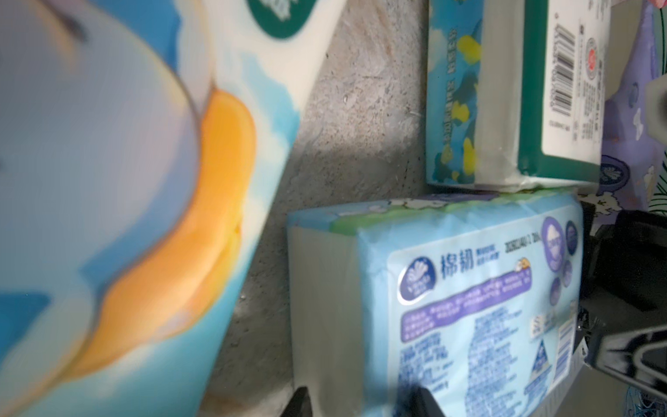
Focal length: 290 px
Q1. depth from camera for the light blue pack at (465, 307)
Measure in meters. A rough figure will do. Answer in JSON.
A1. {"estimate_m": 0.09}

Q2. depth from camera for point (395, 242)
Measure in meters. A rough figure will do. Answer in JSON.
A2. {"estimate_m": 0.08}

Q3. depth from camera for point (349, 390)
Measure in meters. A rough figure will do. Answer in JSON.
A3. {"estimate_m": 0.08}

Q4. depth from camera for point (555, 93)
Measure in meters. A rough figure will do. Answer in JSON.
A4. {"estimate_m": 0.12}

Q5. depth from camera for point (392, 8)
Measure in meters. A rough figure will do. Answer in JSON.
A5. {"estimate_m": 0.15}

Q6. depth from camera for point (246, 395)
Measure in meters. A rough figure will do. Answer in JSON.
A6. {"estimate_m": 0.11}

